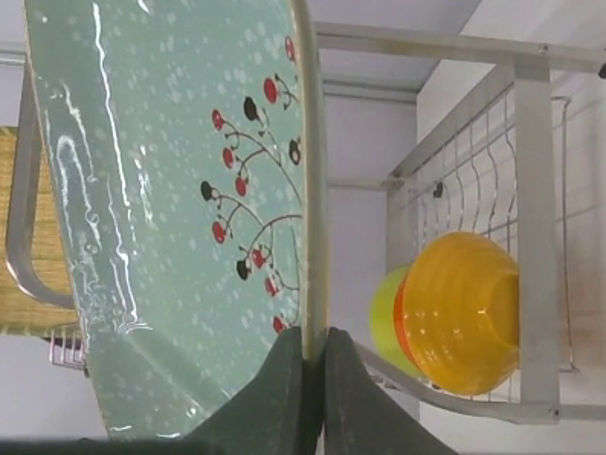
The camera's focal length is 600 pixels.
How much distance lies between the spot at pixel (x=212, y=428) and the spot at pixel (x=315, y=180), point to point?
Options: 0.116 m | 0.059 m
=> 0.059 m
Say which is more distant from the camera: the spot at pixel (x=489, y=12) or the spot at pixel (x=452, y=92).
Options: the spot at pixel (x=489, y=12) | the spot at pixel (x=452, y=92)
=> the spot at pixel (x=452, y=92)
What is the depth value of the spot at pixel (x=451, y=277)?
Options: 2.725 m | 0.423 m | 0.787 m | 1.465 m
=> 0.423 m
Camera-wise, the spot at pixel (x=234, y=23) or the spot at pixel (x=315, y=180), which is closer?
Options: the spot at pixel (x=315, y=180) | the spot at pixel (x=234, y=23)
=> the spot at pixel (x=315, y=180)
